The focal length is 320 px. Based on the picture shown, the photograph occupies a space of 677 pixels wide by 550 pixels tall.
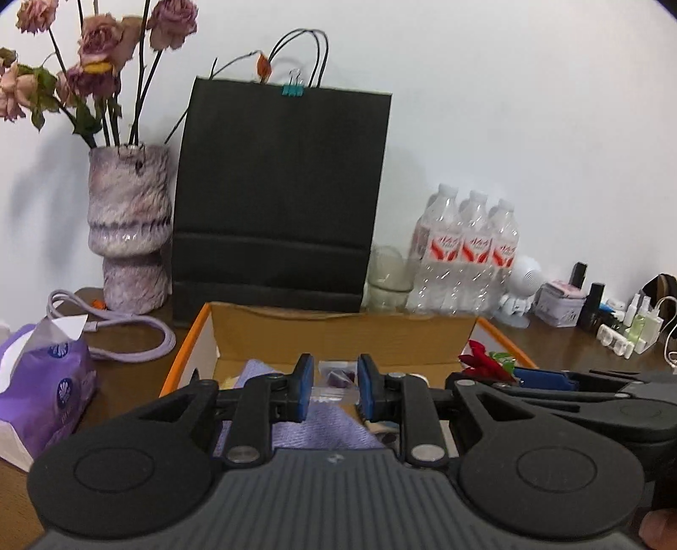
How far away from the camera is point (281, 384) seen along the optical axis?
0.103 metres

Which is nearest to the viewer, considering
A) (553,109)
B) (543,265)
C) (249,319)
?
(249,319)

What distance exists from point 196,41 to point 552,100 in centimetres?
68.0

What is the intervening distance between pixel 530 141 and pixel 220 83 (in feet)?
1.823

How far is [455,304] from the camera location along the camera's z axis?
553mm

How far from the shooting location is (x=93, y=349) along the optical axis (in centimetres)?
28.7

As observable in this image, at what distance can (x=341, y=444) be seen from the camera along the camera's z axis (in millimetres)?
201

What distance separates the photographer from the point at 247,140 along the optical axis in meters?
0.345

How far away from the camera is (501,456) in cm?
5.3

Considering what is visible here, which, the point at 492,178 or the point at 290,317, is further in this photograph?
the point at 492,178

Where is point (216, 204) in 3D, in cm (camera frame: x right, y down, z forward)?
(-14.8, -9.8, 36.0)

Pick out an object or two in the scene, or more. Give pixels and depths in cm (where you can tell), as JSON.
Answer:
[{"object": "vase", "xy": [127, 228], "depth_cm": 34.3}, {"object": "small clear plastic bag", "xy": [334, 380]}, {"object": "purple cloth", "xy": [322, 427], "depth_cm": 20.3}, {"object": "black paper bag", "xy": [279, 198], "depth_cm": 37.2}]

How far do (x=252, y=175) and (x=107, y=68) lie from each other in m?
0.227

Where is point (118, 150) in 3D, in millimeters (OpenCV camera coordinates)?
(-271, -166, 298)

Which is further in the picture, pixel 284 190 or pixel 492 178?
pixel 492 178

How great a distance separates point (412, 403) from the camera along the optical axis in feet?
0.275

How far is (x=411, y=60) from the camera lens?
1.371 feet

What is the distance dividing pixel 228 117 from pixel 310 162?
0.118m
